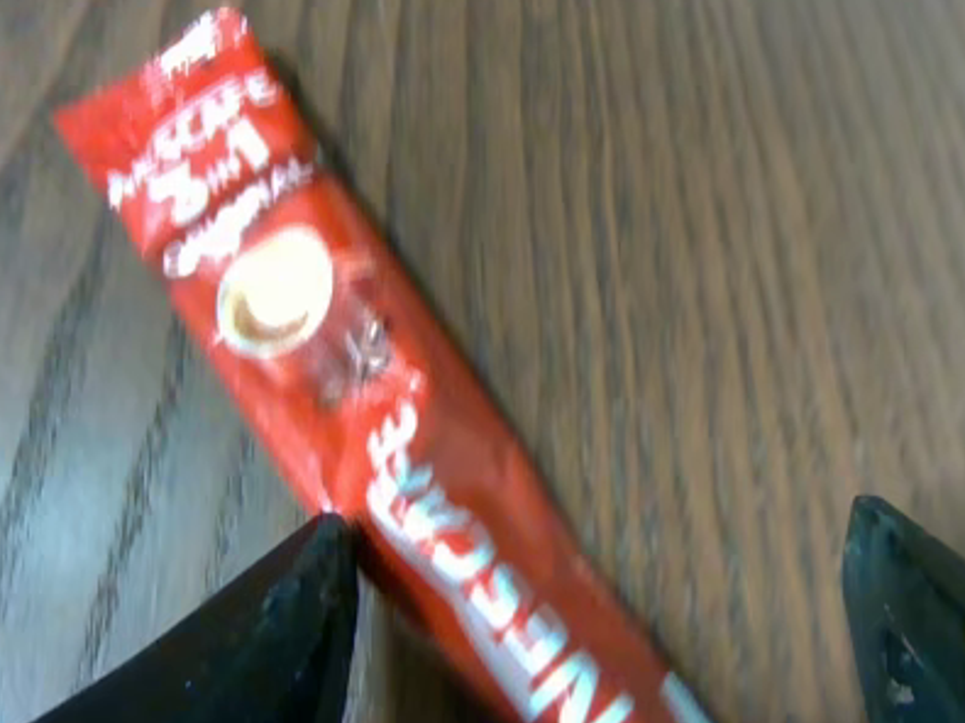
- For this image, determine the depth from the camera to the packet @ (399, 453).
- Somewhere near 10.3cm.
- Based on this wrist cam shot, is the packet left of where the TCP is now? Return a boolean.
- True
